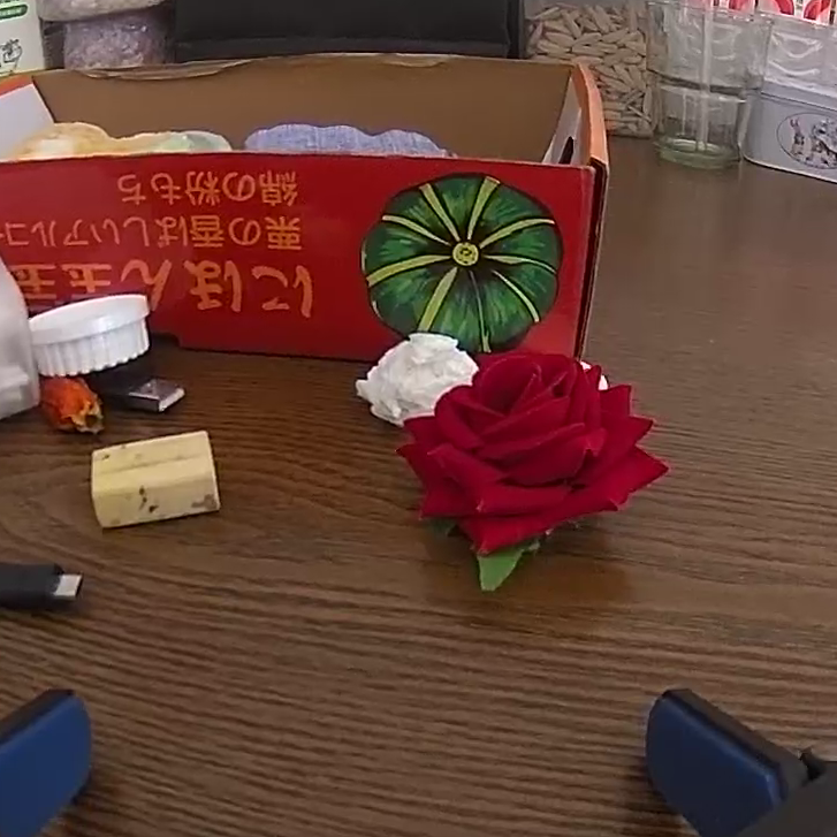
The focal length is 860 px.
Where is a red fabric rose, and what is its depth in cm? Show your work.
Pixel: (532, 449)
Endpoints: (420, 485), (632, 401)
Span in the image = √((632 − 420)² + (485 − 401)²) = 228 px
Physical span ≈ 5.4 cm
Distance = focal length × physical span / span in the image = 860 × 5.4 / 228 = 20.4 cm
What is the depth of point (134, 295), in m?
0.260
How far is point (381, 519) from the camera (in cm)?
21.2
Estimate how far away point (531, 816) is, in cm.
14.4
